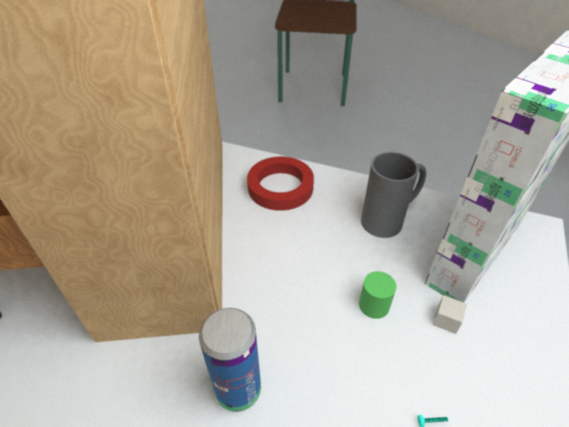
How far from the can at x=232, y=358 is the mug at x=390, y=193, in cm? Number only.
Answer: 32.3
What is the distance between the spot at pixel x=510, y=111 and the box at x=506, y=171, measured point to point, in cm? Number only.
Answer: 6.3
How far away does the mug at x=390, y=193 sit from the point where this was shot, in cm? Number only.
Answer: 58.2
How far are the spot at pixel x=33, y=286 and the spot at pixel x=28, y=399 from each other, in cm? Number only.
Answer: 16.4
Range to the spot at pixel x=235, y=309, in cm? Number only.
Answer: 40.7
distance from camera to the spot at pixel x=510, y=111, in cm? Number only.
Answer: 38.2
